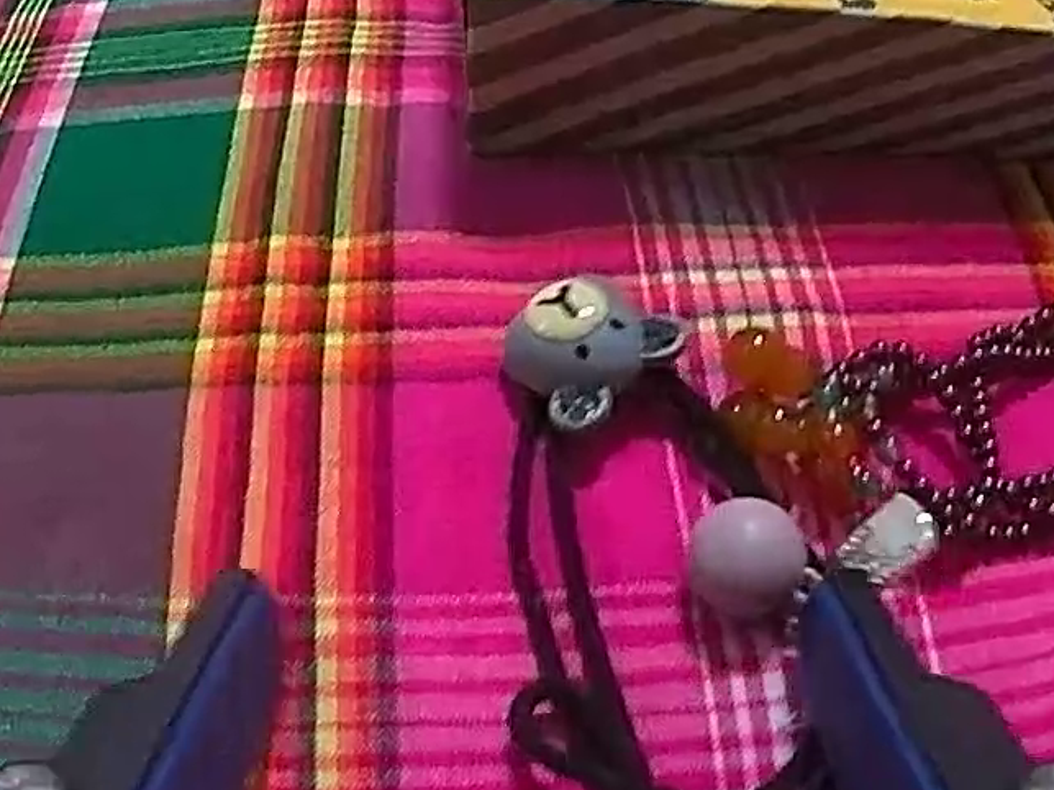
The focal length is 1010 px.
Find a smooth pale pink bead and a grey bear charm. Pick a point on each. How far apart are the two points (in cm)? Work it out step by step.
Smooth pale pink bead: pixel (743, 558), depth ≈ 12.1 cm
Grey bear charm: pixel (579, 336), depth ≈ 14.0 cm
Difference in the image plane ≈ 3.4 cm
Depth difference = 14.0 - 12.1 = 1.9 cm
Straight-line distance = √(difference in the image plane² + depth difference²) = √(3.4² + 1.9²) = 3.9 cm
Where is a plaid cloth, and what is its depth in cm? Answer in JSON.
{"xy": [133, 269], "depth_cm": 15.8}
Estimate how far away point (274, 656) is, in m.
0.111
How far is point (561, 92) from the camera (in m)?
0.164
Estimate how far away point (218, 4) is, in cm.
20.2
